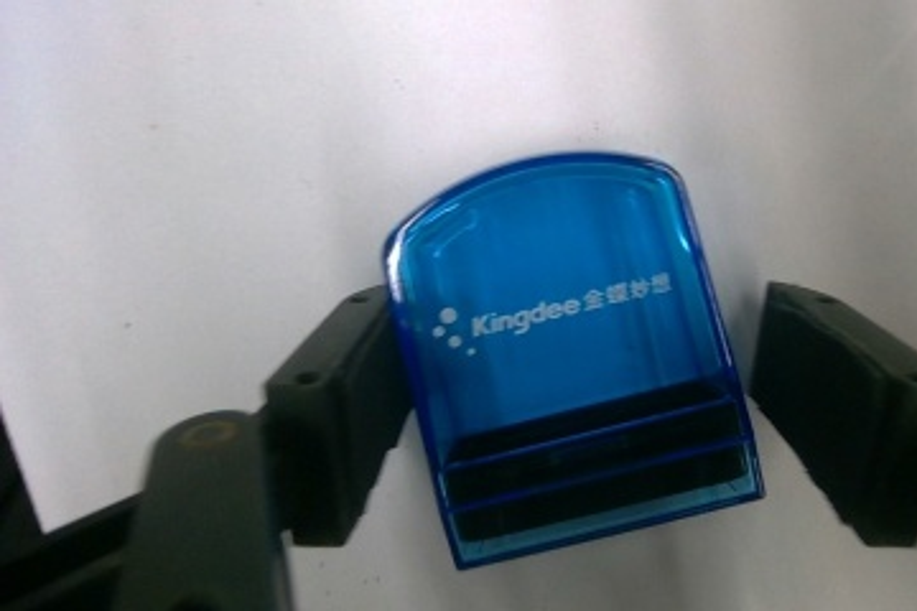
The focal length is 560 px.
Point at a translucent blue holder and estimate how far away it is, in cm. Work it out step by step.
Position in the image: (579, 393)
Opposite edges: (522, 161), (610, 532)
Span in the image = √((610 - 522)² + (532 - 161)²) = 381 px
Physical span ≈ 6.4 cm
Distance = focal length × physical span / span in the image = 560 × 6.4 / 381 = 9.4 cm
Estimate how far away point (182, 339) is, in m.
0.11
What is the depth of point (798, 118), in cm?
10.3
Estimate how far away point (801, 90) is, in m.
0.10
